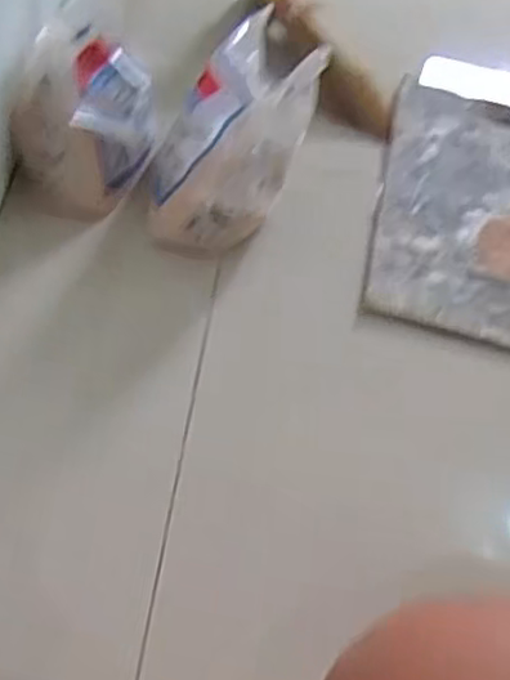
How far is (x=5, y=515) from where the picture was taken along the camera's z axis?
62.1 cm

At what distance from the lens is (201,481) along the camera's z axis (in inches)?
26.58

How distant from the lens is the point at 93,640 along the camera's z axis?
57.5 cm

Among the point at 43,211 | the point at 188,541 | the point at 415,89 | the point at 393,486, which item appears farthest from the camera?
the point at 415,89

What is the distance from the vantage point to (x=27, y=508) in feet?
2.064

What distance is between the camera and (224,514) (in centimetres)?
66.6

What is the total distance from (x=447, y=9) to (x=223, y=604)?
1511mm

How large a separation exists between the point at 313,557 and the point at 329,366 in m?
0.182

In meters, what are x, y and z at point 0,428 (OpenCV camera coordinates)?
(-0.208, 0.072, 0.651)

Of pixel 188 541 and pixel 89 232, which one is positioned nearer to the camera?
pixel 188 541

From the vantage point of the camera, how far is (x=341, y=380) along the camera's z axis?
758 mm

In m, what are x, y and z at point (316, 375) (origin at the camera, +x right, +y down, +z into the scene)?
(0.056, 0.033, 0.757)

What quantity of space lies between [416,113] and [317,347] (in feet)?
1.329

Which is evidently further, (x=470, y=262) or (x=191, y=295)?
(x=470, y=262)

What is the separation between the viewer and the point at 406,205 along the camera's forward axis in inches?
35.61

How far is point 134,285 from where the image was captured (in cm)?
76.0

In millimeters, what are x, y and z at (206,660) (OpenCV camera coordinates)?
(-35, 228, 583)

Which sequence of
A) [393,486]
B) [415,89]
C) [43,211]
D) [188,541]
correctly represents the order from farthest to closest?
[415,89], [43,211], [393,486], [188,541]

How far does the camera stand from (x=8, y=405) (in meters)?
0.662

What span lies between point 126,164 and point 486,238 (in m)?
0.397

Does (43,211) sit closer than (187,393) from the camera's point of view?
No

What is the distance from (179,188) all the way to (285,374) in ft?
0.676

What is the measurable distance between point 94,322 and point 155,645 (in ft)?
0.939
